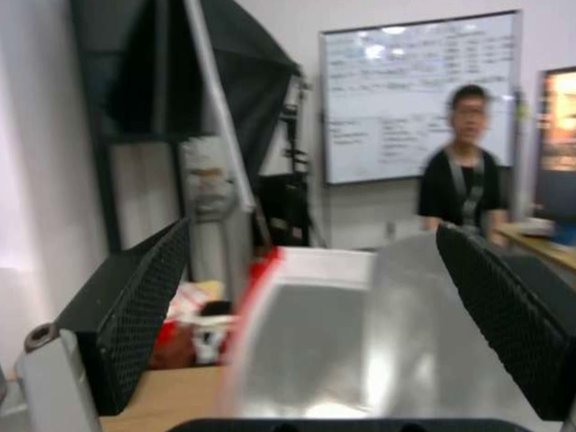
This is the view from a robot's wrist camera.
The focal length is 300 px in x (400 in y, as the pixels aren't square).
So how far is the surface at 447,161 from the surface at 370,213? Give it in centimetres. 101.0 centimetres.
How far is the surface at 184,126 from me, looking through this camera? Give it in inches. 40.5 inches.
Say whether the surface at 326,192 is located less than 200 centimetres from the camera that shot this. No.
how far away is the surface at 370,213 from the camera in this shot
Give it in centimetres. 259.2 centimetres.
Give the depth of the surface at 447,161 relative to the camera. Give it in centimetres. 161.5 centimetres.
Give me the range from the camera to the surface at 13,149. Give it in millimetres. 620 millimetres.
